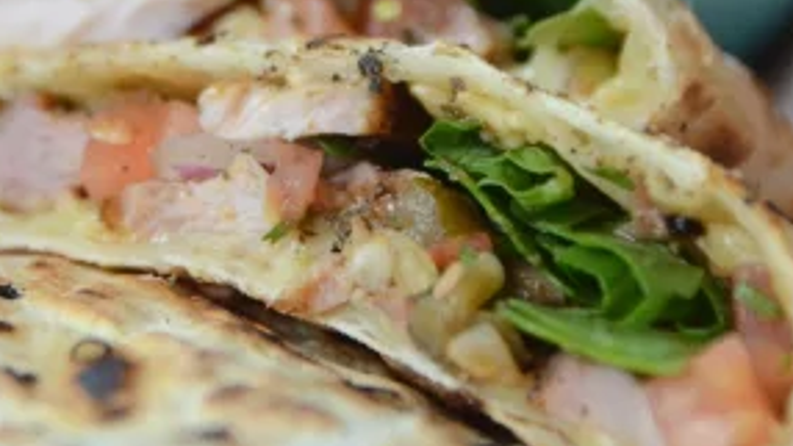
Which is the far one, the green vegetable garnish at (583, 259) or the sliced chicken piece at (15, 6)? sliced chicken piece
